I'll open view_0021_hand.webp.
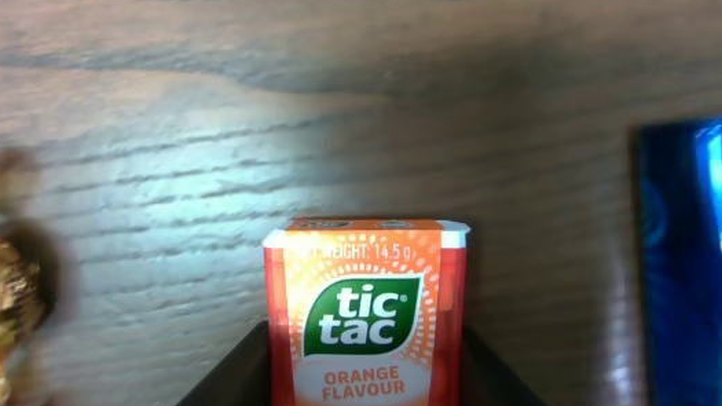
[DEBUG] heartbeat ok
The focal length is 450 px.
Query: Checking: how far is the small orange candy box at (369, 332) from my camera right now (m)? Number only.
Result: 0.083
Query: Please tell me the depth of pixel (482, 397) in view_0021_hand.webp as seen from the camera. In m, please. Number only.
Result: 0.069
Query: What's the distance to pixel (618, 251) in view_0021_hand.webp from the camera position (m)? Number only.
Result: 0.103
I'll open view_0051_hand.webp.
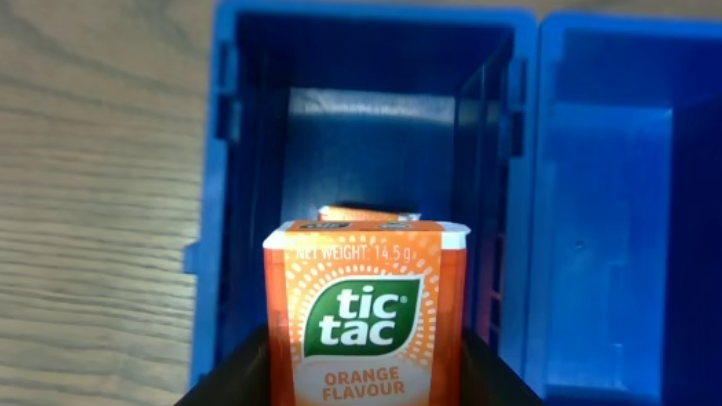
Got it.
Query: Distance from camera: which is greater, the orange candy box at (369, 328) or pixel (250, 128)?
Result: pixel (250, 128)
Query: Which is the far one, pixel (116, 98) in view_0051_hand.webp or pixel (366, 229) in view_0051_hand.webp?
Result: pixel (116, 98) in view_0051_hand.webp
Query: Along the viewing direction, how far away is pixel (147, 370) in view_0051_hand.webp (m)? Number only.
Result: 0.218
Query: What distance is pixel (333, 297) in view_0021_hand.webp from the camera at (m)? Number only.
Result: 0.082
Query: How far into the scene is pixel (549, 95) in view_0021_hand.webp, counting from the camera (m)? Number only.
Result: 0.100
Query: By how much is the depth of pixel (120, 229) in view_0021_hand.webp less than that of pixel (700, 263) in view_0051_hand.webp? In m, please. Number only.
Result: 0.088
